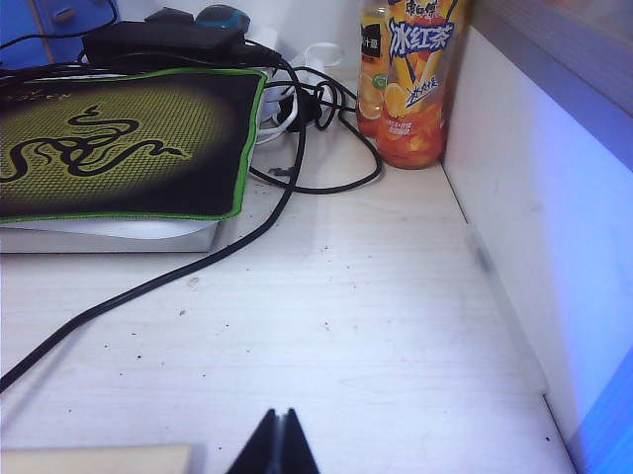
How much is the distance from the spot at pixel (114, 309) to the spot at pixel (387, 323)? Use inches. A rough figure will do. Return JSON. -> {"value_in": 7}
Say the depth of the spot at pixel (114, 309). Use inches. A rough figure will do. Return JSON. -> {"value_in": 12}
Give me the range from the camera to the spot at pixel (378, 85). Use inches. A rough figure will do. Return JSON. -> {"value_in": 18}
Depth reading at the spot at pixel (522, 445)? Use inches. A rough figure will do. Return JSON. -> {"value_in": 9}
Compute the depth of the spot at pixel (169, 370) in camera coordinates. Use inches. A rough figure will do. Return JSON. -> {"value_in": 10}
